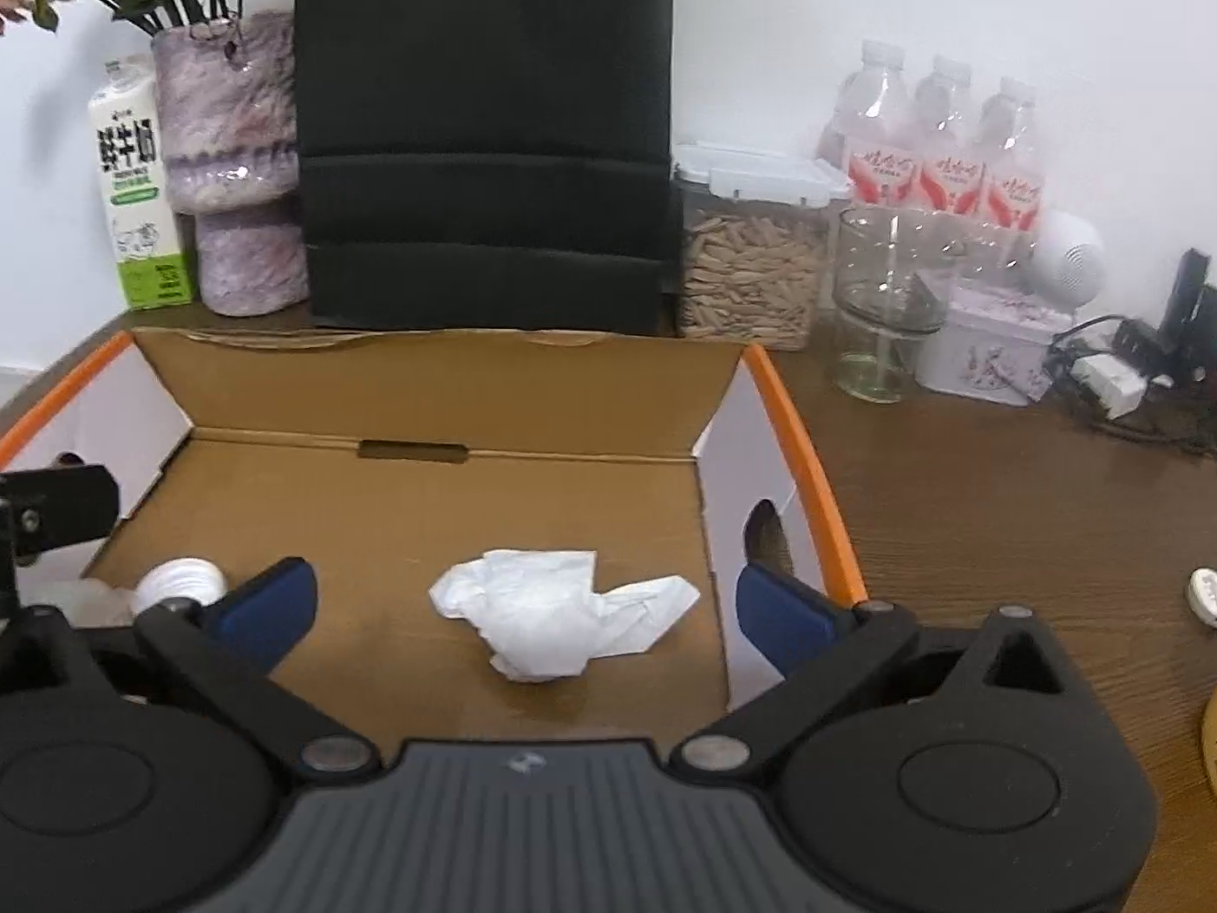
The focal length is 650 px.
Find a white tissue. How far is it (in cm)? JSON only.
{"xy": [544, 620], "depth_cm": 21.9}
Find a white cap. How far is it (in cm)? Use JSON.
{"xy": [876, 53], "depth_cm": 36.0}
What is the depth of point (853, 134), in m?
0.386
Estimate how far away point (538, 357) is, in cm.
30.1
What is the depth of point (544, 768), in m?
0.054
